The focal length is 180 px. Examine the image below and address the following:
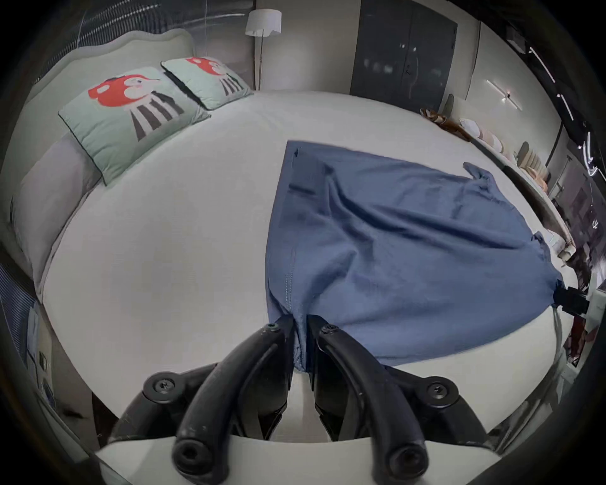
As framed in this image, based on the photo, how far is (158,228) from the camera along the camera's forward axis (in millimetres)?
170

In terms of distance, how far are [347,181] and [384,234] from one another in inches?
3.82

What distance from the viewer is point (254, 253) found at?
17.1 centimetres

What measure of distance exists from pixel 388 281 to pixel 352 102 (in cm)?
92.3

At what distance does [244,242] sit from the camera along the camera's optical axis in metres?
0.17

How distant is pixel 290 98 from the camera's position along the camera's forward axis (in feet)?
2.14

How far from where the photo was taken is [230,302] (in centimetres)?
14.2

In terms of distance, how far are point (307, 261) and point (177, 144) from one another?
1.402ft

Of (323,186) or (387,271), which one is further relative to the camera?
(323,186)

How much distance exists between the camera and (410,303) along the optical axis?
0.481ft

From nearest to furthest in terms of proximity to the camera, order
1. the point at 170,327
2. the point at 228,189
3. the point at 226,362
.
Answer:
the point at 226,362
the point at 170,327
the point at 228,189

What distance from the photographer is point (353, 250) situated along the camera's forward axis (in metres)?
0.18

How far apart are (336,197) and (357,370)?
7.67 inches

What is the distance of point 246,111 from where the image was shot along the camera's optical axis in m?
0.47

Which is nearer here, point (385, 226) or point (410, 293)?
point (410, 293)

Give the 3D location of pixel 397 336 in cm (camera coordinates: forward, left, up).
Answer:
(13.2, -8.3, -8.4)

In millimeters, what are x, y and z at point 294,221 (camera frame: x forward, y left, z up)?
(198, 10, 23)

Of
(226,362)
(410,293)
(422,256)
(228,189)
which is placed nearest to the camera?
(226,362)

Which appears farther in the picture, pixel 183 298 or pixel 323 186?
pixel 323 186

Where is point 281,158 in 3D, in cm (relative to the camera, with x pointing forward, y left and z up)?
(26.1, 3.6, 13.2)

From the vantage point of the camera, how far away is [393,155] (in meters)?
0.29

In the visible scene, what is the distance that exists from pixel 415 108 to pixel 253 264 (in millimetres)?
3232

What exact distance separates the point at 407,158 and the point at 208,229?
367 mm
